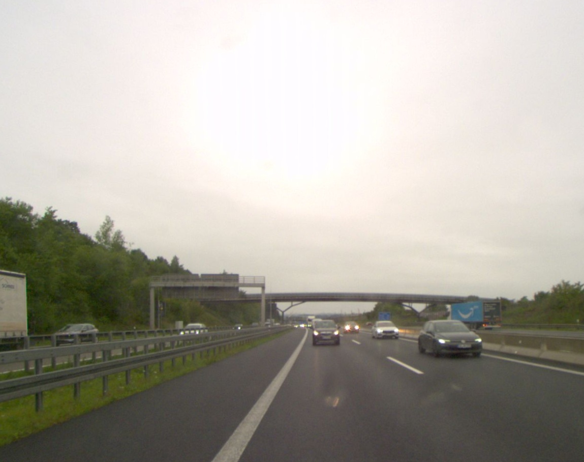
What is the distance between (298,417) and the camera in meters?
7.51

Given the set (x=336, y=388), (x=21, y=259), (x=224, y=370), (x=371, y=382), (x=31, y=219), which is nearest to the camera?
(x=336, y=388)

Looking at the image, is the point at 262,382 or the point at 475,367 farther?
the point at 475,367

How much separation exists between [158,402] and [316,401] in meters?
3.52

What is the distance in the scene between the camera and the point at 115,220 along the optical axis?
78294 millimetres

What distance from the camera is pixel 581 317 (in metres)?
51.4

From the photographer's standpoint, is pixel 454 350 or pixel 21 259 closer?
pixel 454 350

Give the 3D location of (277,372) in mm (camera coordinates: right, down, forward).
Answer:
(-485, 4671, 14679)

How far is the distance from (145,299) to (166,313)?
4.28m

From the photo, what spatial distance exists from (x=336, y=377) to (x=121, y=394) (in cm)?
576

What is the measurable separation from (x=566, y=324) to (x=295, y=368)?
43993mm

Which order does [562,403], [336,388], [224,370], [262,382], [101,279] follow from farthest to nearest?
1. [101,279]
2. [224,370]
3. [262,382]
4. [336,388]
5. [562,403]

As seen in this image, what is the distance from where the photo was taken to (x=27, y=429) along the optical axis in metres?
7.28

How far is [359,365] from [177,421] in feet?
31.5

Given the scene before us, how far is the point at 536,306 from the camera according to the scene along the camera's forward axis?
68.1 meters

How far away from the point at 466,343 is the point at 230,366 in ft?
30.3

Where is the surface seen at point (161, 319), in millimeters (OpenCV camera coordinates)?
(-20269, 14139, 72323)

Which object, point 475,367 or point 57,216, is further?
point 57,216

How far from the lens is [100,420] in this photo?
8012 mm

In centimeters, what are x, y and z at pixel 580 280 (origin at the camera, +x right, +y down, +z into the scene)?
(4043, 698, 6241)

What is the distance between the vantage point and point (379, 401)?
345 inches

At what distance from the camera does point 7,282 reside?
2181 cm

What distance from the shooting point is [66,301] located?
165 ft
